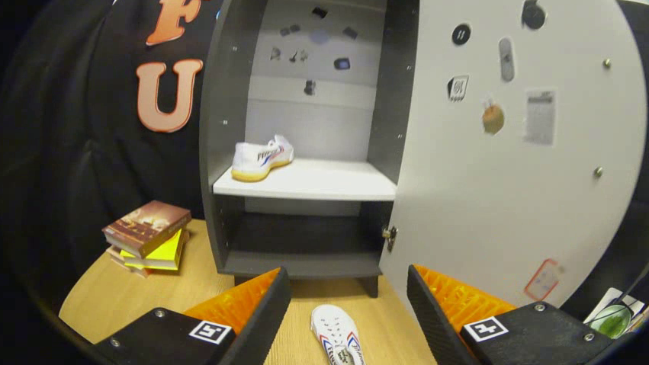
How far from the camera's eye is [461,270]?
0.28 m

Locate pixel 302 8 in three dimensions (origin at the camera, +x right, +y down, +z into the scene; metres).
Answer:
(-0.082, -0.571, 0.553)

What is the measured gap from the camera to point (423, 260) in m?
0.36

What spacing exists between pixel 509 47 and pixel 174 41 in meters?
0.96

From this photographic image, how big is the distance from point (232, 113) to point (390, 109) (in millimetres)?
358

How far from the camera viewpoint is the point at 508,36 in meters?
0.18

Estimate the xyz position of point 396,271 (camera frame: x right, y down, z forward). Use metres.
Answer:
(0.134, 0.199, 0.438)

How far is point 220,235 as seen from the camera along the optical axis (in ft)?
1.50

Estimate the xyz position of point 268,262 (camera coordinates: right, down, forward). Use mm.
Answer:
(-117, 190, 485)

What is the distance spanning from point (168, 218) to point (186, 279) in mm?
218

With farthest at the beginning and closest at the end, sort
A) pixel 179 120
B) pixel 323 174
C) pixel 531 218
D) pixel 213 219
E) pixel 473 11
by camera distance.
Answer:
pixel 179 120 > pixel 323 174 > pixel 213 219 > pixel 473 11 > pixel 531 218

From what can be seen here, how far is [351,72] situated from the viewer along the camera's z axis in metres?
0.63

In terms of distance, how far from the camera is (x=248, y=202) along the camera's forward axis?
701 mm

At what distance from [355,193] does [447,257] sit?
0.20 meters

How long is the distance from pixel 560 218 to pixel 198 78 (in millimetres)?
930

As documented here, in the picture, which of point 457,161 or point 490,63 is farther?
point 457,161

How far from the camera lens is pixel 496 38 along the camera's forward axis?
0.20 metres

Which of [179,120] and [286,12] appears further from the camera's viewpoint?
[179,120]

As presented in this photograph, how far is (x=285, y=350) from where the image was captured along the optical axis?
1.194 ft

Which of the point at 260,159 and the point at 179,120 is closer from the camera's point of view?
the point at 260,159

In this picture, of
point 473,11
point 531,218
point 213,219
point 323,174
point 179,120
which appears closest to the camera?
point 531,218

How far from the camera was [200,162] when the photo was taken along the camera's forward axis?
364mm

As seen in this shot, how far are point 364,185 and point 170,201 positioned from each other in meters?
0.72
